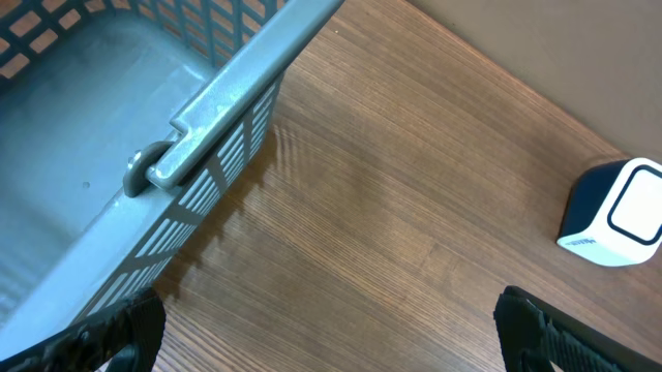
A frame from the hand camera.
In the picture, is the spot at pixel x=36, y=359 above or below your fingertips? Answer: below
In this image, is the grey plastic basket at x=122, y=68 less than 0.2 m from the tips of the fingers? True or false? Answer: false
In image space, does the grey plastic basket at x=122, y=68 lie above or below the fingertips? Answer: above
